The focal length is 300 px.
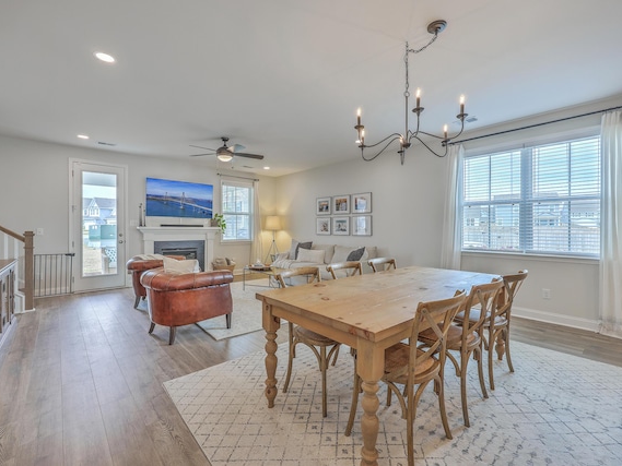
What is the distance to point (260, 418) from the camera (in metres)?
1.87

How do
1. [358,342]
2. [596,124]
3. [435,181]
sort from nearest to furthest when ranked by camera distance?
[358,342]
[596,124]
[435,181]

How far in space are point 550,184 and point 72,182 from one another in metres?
7.36

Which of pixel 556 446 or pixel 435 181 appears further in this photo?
pixel 435 181

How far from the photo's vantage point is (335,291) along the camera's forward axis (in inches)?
83.0

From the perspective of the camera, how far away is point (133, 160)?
5.85m

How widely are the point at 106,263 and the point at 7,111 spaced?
112 inches

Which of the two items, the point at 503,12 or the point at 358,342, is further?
the point at 503,12

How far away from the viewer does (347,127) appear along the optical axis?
13.9 feet

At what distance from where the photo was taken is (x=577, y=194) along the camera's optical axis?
11.6 feet

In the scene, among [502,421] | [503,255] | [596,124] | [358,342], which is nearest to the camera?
[358,342]

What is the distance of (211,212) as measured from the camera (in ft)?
22.5

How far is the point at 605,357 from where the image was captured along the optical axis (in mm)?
2717

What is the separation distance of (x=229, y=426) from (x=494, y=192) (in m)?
4.27

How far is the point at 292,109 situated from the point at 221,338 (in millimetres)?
2771

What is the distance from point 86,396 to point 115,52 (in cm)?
266

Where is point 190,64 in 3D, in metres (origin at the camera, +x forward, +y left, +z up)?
(2.65, 1.07, 1.49)

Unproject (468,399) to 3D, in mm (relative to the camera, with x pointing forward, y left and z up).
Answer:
(2078, -1099, -1167)

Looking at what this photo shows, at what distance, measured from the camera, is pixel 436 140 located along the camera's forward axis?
467 centimetres

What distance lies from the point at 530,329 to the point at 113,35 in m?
4.96

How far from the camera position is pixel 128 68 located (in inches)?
106

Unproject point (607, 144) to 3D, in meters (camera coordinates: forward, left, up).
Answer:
(3.24, -3.23, 0.96)

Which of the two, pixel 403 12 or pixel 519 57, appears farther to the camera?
pixel 519 57
